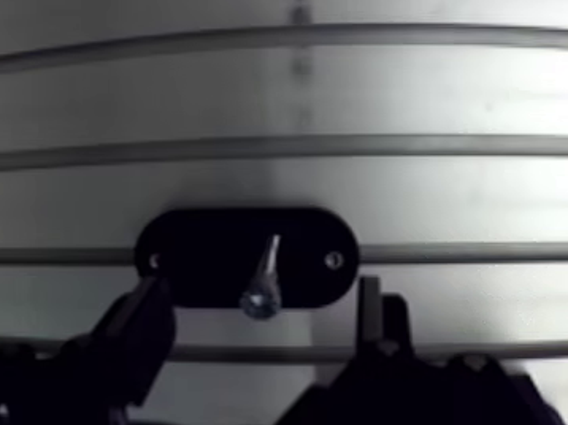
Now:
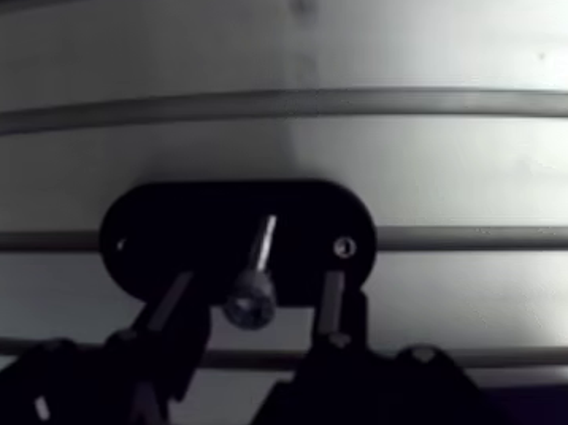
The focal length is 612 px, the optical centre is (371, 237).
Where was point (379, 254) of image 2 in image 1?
[361, 266]
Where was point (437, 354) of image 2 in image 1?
moved
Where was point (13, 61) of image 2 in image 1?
[60, 106]
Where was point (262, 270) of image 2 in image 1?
[270, 275]
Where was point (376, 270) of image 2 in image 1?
[360, 280]
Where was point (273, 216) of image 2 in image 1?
[277, 236]
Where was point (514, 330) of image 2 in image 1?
[472, 329]
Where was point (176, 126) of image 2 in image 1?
[199, 163]
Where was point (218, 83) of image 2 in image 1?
[233, 129]
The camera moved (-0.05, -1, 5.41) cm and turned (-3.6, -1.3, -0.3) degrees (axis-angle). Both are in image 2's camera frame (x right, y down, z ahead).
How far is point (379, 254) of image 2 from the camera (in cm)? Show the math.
In image 1: (361, 266)
Lens distortion: small
With the camera's turn undone = (361, 266) rotated by (3.6, 1.3, 0.3) degrees = (375, 228)
Shift in y = 228 - 254 = -26 px
Pixels from centre = 228 - 237 = -9 px
Depth = (focal length * move down - pixels from centre * move ahead) / shift = (612 * (-1) - (-9) * 5.41) / (-26) = (-612 - (-48.69)) / (-26) = -563.31 / (-26) = 21.7 cm
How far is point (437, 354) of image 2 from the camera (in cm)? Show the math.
In image 1: it moved, so can't triangulate
Estimated depth: about 13.0 cm
